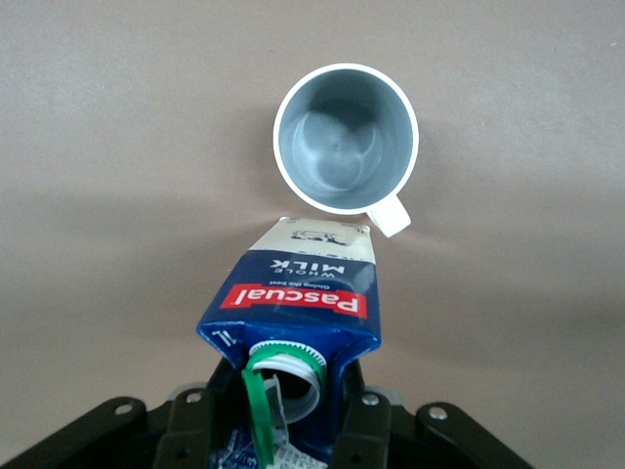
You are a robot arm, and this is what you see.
Q1. i need the depth for the milk at (294, 283)
Roughly is fine.
A1. Estimated at 16 centimeters.

Q2. Say the depth of pixel (66, 164). Roughly is fine.
A2. The depth is 31 centimeters.

Q3. Of pixel (538, 436) and the cup at (344, 137), which one is farther from the camera?
A3. Farther: pixel (538, 436)

